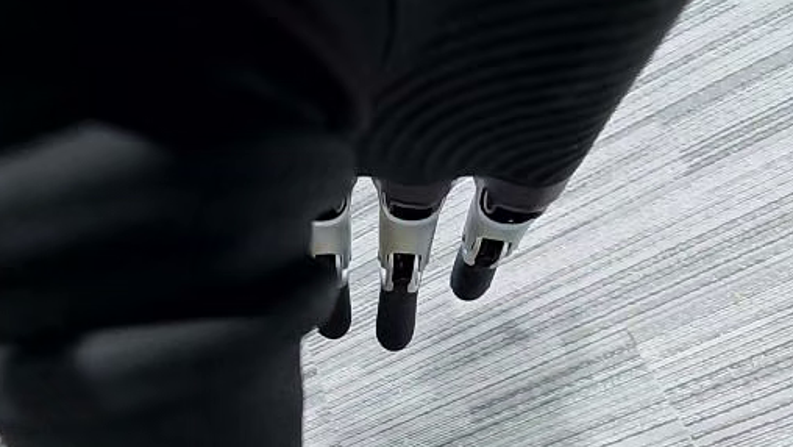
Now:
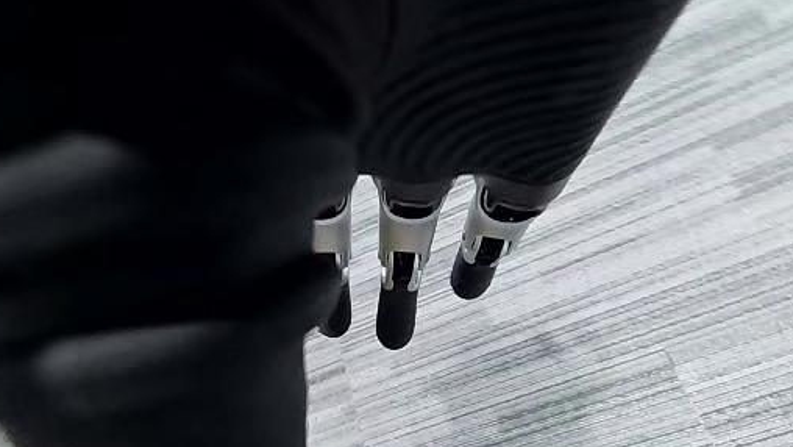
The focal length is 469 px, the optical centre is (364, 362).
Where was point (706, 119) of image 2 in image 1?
[652, 97]
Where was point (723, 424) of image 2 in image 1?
[687, 398]
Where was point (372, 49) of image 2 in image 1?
on the gripper
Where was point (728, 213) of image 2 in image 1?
[678, 189]
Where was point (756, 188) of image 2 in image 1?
[704, 162]
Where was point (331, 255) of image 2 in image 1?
on the gripper
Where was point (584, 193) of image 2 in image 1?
hidden
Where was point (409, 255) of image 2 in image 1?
on the gripper
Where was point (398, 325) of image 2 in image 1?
on the gripper
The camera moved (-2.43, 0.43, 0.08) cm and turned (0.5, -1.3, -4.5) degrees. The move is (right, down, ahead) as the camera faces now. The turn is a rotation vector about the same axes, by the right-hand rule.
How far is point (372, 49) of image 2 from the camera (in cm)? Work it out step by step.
In image 1: it moves with the camera, so can't triangulate
Depth by eye ≈ 5.1 cm
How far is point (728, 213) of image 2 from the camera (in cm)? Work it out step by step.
In image 1: (678, 189)
Lens distortion: small
Corrected for the turn = (678, 189) rotated by (-0.5, 1.3, 4.5) degrees = (705, 217)
Disparity in x = 705 - 728 = -23 px
Pixels from centre = 705 - 364 = 341 px
Depth = (focal length · move right - pixels from centre · move ahead) / disparity = (469 · (-2.43) - 341 · 0.08) / (-23) = (-1139.67 - 27.28) / (-23) = -1166.95 / (-23) = 50.7 cm
